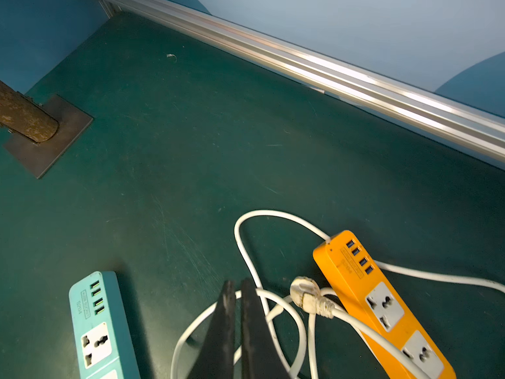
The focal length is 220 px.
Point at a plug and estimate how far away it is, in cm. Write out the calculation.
Position in the image: (304, 294)
Endpoints: (303, 309), (321, 290)
Size in pixels = √((321 − 303)² + (309 − 290)²) = 26 px
True size ≈ 2.9 cm
Depth = focal length × true size ÷ size in pixels = 220 × 2.9 ÷ 26 = 24.5 cm
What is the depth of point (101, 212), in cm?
37.7
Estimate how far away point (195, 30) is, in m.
0.438
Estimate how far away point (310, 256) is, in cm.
30.5
